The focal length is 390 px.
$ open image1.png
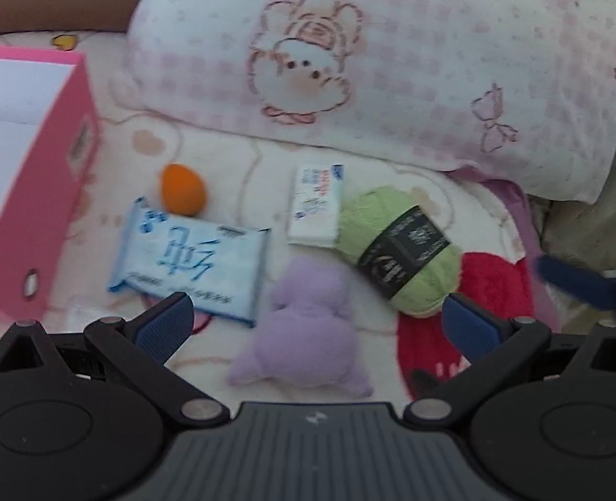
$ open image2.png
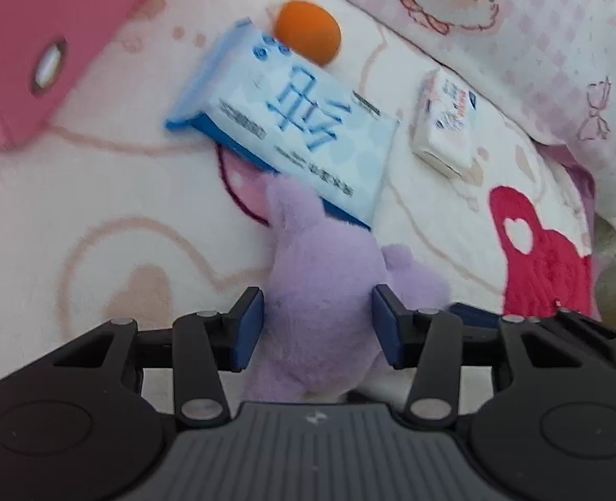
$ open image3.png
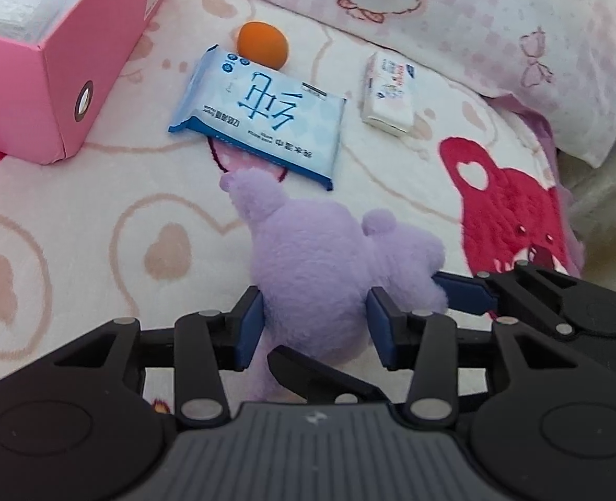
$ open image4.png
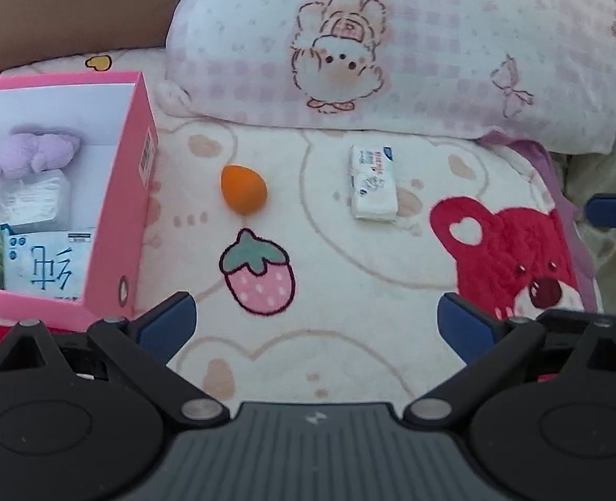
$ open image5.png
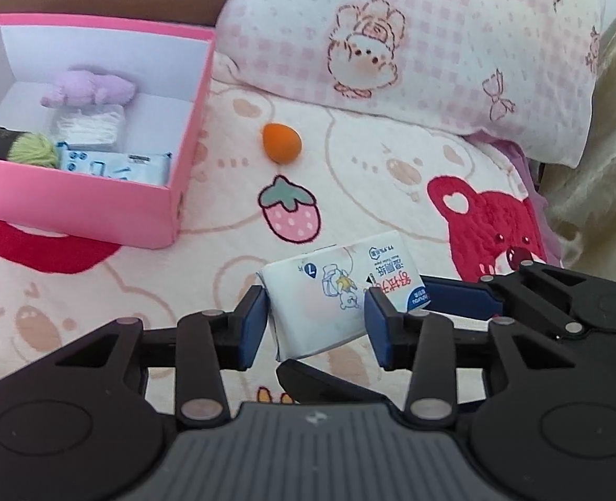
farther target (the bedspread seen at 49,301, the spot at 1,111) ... the spot at 1,111
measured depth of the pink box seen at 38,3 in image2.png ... 3 inches
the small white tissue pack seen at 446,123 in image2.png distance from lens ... 10 inches
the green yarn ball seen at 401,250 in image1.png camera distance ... 12 inches
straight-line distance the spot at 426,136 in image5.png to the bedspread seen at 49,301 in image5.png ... 20 inches
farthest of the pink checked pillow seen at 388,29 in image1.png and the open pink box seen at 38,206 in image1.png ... the pink checked pillow
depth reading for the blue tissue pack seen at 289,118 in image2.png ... 8 inches
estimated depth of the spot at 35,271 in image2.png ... 5 inches
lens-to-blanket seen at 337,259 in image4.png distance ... 14 inches
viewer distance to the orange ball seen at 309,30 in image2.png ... 8 inches
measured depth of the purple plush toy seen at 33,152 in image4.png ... 12 inches
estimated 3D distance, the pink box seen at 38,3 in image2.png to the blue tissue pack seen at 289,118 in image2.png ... 5 inches
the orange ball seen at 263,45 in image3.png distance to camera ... 11 inches
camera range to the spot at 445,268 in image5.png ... 17 inches
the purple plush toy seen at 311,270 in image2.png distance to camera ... 6 inches
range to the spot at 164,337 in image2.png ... 4 inches
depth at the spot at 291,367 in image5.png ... 6 inches
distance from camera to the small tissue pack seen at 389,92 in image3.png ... 13 inches
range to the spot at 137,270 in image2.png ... 6 inches
